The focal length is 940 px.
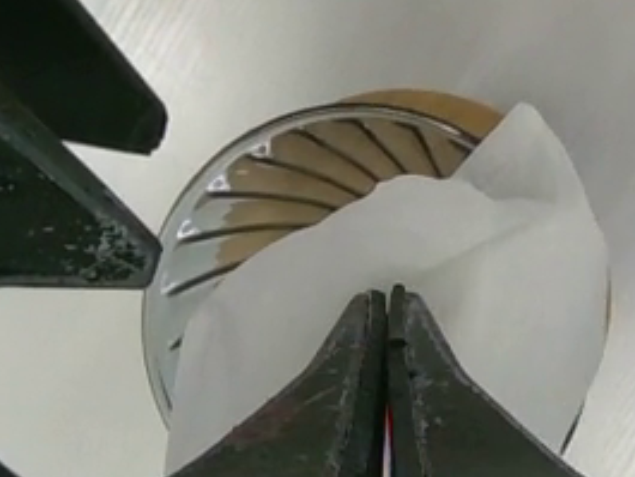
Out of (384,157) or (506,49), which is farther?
(506,49)

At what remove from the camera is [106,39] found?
217 millimetres

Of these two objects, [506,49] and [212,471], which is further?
[506,49]

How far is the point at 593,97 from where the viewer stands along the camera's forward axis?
0.39 metres

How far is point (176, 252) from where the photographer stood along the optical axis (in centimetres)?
24.0

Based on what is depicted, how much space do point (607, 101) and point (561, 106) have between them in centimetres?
1.9

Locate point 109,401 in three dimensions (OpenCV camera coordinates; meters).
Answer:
(-0.099, 0.078, 0.468)

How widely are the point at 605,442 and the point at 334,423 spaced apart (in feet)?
1.12

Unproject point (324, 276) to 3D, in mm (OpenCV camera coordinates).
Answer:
(2, 7, 181)

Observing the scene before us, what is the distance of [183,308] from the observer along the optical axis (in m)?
0.24

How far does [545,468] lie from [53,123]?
0.17 metres

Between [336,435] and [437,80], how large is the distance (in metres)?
0.33

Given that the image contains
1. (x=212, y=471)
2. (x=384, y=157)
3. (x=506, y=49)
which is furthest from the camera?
(x=506, y=49)

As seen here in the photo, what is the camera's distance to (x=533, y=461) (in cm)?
8.3

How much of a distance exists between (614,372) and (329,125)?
0.23 m

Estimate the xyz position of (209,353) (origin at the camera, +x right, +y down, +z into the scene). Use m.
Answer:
(-0.021, 0.022, 0.190)

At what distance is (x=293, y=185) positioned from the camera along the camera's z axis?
235mm

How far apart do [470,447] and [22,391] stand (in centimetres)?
42.8

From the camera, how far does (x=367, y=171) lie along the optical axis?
9.05 inches

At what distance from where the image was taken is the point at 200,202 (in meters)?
0.24

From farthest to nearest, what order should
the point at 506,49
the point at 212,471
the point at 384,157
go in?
the point at 506,49, the point at 384,157, the point at 212,471

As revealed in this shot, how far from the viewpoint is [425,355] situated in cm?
11.2
